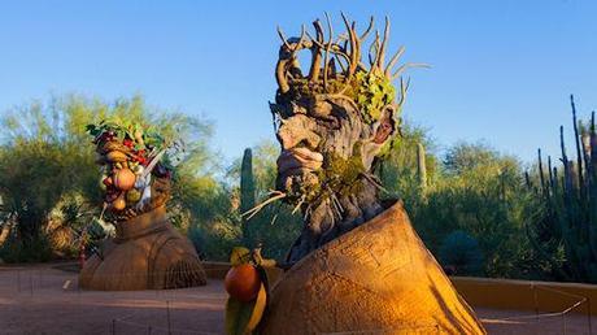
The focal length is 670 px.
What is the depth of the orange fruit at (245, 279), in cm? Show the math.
Endpoints: (243, 262), (243, 302)
Physical size ≈ 25.7 cm
Size in pixels = 302 - 262 = 40 px
Distance from the camera = focal length * physical size / size in pixels = 670 * 25.7 / 40 = 430.5 cm
